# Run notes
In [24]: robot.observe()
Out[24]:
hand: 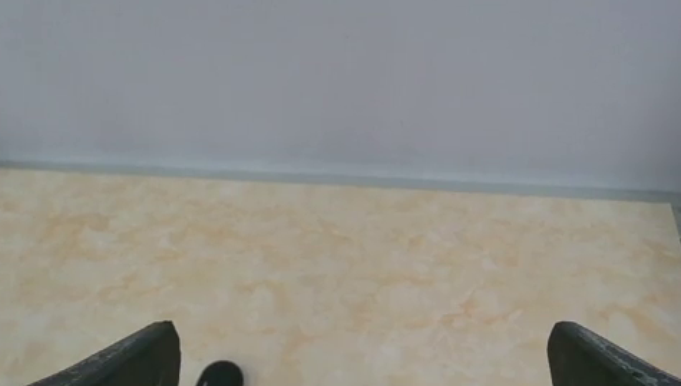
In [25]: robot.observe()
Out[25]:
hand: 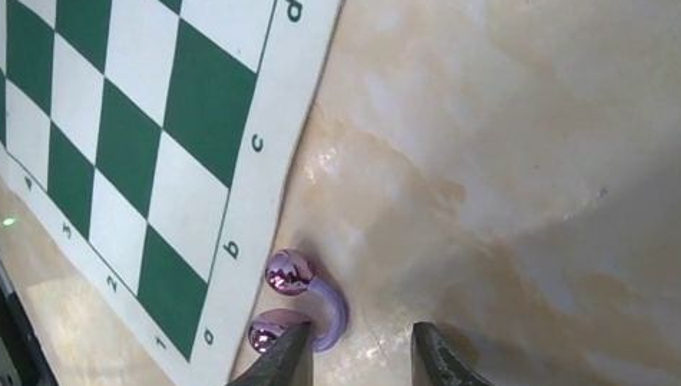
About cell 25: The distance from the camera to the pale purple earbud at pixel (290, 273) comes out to 16.8cm.
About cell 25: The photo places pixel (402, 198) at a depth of 14.5cm.
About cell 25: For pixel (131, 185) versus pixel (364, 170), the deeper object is pixel (131, 185).
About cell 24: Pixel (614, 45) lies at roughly 59.9cm from the camera.
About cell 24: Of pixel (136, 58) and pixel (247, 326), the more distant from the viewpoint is pixel (136, 58).
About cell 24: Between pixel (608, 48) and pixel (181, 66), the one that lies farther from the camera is pixel (181, 66).
